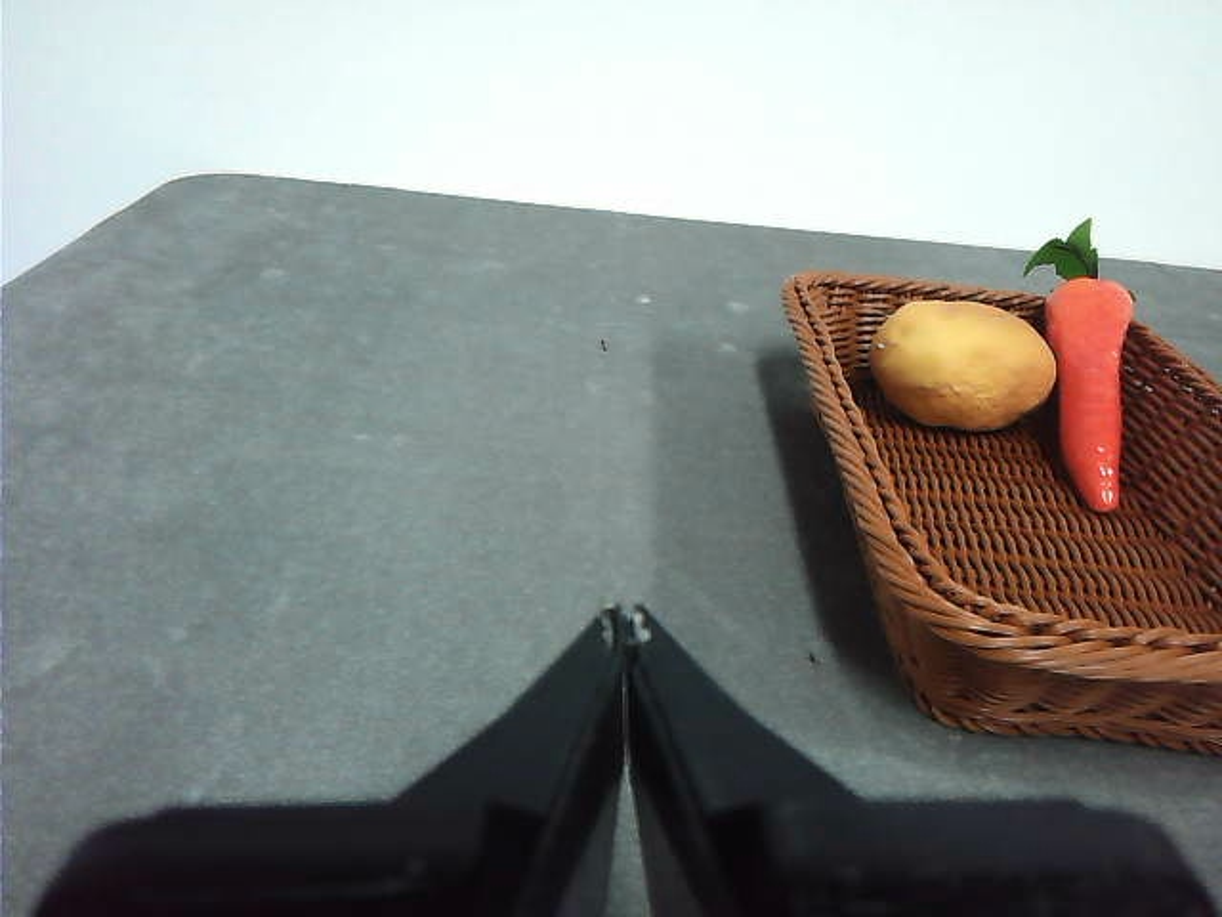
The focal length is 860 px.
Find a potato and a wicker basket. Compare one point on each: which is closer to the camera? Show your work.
Potato: at (957, 363), depth ≈ 40.1 cm
Wicker basket: at (999, 619), depth ≈ 23.8 cm
Compare the depths: 23.8 < 40.1
Closer to the camera: wicker basket
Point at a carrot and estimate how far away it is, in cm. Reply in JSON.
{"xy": [1089, 310], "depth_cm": 43.2}
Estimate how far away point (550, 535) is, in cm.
34.7
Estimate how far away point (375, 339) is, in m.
0.478
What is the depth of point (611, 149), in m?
0.709
